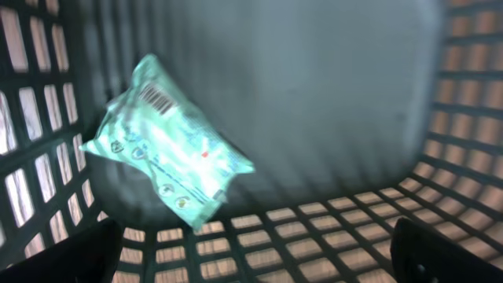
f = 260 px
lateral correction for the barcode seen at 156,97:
left
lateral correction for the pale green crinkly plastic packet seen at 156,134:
left
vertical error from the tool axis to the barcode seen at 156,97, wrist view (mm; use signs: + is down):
-17
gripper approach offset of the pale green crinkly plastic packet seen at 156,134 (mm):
107
